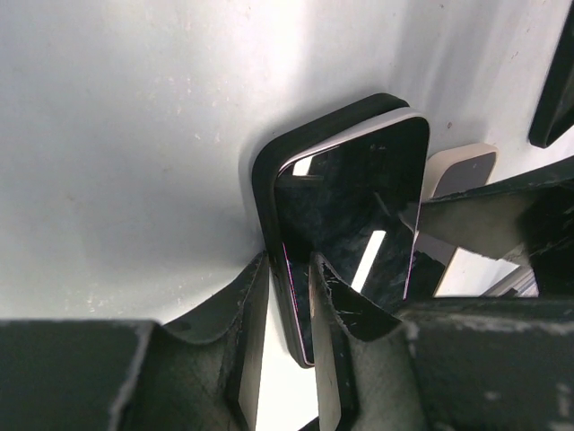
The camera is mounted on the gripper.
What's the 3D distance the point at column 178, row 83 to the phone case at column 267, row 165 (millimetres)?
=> Approximately 38 mm.
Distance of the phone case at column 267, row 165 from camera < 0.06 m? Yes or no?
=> No.
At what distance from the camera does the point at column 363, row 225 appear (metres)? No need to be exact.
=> Roughly 0.16 m.
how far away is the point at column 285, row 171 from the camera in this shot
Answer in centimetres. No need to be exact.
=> That's 12 cm.
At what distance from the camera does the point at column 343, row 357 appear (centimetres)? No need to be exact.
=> Somewhere near 6 cm.
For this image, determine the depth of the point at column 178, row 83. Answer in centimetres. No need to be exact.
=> Approximately 10 cm.
